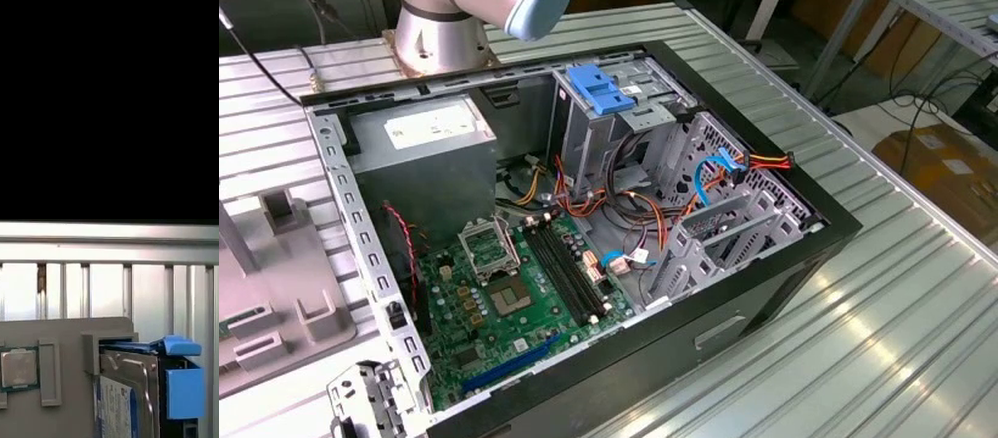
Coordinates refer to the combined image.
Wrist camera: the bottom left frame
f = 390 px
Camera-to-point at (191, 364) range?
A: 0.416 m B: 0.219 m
B
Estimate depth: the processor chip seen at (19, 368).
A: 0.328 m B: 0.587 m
A
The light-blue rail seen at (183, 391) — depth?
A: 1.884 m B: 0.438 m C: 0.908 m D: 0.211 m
D
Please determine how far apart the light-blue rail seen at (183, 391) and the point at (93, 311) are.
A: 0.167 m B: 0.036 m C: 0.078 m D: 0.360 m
A
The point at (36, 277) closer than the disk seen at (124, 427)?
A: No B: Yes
A
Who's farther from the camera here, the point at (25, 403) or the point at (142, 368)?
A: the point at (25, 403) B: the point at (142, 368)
A
